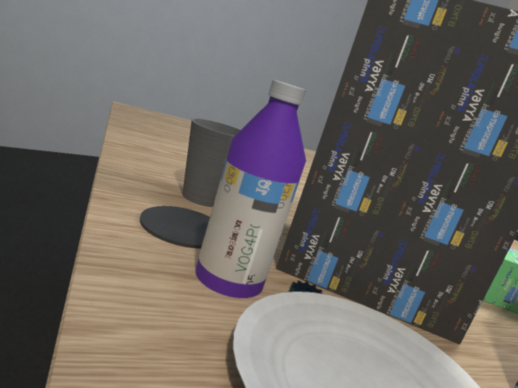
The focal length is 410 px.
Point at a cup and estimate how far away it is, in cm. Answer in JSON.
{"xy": [205, 159], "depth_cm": 54.3}
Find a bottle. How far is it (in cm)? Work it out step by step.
Location: (254, 197)
Edge pixels: (221, 293), (290, 84)
Span in the image = √((290 - 221)² + (293 - 84)²) = 220 px
Real span ≈ 19.0 cm
Depth = focal length · real span / span in the image = 410 · 19.0 / 220 = 35.4 cm
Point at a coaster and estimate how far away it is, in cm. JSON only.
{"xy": [176, 225], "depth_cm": 47.2}
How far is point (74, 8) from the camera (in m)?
2.238
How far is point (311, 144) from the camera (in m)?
3.651
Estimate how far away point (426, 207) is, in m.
0.394
